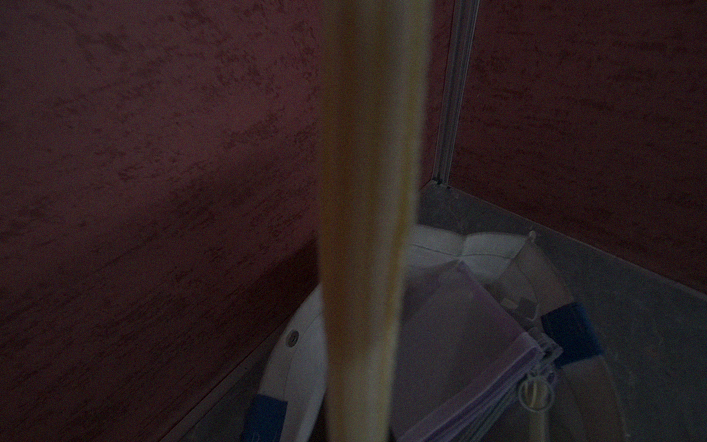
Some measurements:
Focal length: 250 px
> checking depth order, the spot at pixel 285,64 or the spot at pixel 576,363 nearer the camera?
The spot at pixel 576,363, by the look of it.
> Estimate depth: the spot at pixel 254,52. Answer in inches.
About 9.6 in.
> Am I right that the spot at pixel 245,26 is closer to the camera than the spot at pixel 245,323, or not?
Yes.
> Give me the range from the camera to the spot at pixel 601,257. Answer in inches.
18.5 in or so.
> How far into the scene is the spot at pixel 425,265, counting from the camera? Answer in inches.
11.6 in, roughly.
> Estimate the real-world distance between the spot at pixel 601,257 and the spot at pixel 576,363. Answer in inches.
My estimate is 16.4 in.
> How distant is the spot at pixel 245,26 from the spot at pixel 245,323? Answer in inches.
My estimate is 14.7 in.
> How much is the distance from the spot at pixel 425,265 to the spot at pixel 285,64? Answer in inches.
Just about 10.4 in.
